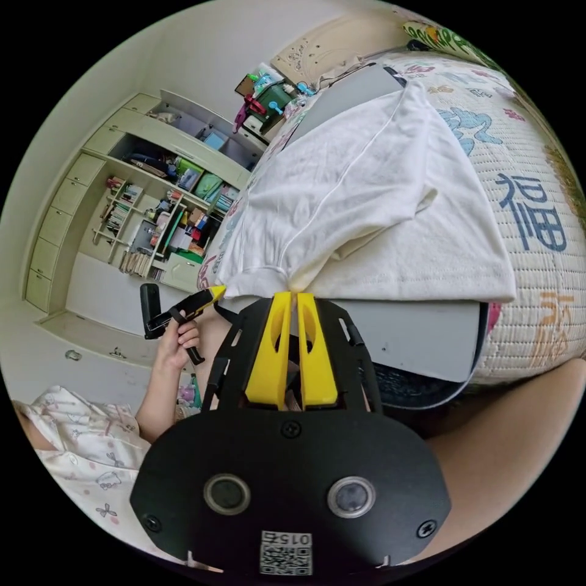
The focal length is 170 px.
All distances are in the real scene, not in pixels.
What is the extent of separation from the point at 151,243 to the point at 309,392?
8.964ft

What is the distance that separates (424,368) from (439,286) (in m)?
0.056

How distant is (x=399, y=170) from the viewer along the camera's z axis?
0.133 meters

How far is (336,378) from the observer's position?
0.066 meters

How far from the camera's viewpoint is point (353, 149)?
0.647 feet

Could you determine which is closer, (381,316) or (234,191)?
(381,316)

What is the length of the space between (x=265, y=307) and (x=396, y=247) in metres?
0.115

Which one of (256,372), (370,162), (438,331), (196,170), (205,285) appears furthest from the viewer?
(196,170)

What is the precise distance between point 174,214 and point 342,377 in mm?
2708

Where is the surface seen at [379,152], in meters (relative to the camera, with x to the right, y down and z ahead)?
(0.112, -0.189, 0.161)

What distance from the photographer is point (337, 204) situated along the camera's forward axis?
18.5 cm

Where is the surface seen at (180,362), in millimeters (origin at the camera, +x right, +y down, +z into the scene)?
(-228, 129, 291)

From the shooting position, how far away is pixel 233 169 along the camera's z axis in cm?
214.1

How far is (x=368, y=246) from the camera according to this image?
0.146 metres

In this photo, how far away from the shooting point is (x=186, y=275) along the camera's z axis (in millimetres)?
2066

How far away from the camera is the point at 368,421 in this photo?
4.5cm

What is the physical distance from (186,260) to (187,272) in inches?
6.56

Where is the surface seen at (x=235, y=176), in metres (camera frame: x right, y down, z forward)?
(-0.886, -1.866, 2.197)

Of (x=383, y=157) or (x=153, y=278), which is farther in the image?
(x=153, y=278)

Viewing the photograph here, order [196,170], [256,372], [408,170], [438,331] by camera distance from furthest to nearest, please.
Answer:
1. [196,170]
2. [408,170]
3. [438,331]
4. [256,372]

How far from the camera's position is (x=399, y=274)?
0.119 metres

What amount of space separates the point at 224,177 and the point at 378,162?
2742mm
